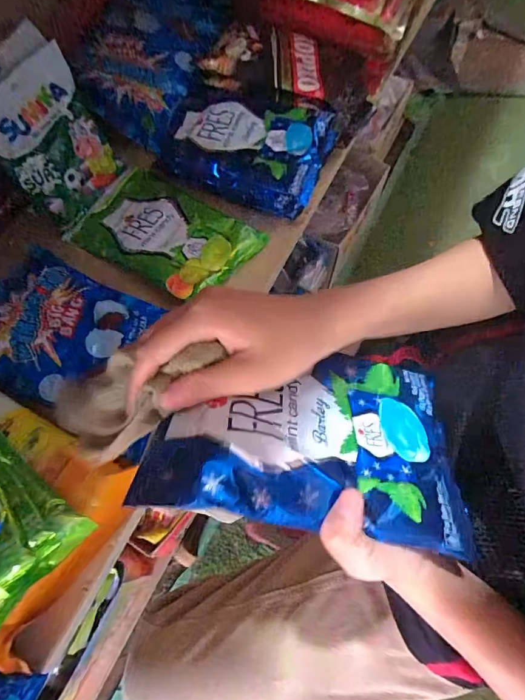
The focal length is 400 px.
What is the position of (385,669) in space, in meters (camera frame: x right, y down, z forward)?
(0.109, 0.284, 0.343)

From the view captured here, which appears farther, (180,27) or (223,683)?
(180,27)

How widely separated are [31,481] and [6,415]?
0.282ft

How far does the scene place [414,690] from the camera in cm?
35.0

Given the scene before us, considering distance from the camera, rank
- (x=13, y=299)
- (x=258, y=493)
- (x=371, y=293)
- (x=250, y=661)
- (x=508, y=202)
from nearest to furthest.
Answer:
(x=258, y=493), (x=371, y=293), (x=508, y=202), (x=250, y=661), (x=13, y=299)

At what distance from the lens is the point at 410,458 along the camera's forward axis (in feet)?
0.850

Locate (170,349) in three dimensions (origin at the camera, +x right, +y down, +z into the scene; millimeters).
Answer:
(-53, 0, 235)

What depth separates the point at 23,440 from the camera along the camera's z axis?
36.5cm

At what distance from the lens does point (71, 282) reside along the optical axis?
1.463 feet

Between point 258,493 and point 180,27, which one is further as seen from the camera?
point 180,27

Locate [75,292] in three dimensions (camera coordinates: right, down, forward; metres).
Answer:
(-0.203, -0.061, 0.441)

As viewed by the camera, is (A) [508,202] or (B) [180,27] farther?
(B) [180,27]

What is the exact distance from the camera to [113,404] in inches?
10.13

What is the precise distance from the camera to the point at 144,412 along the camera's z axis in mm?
239

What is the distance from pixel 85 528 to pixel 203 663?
19.0cm

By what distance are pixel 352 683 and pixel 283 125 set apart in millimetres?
599

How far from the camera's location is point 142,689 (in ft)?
1.287

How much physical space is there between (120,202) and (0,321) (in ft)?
0.715

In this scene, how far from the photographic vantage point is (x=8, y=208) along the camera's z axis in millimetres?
483

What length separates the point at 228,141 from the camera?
510 millimetres

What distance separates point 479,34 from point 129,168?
61.89 inches

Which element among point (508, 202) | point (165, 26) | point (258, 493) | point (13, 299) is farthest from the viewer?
point (165, 26)

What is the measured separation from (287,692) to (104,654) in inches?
18.61
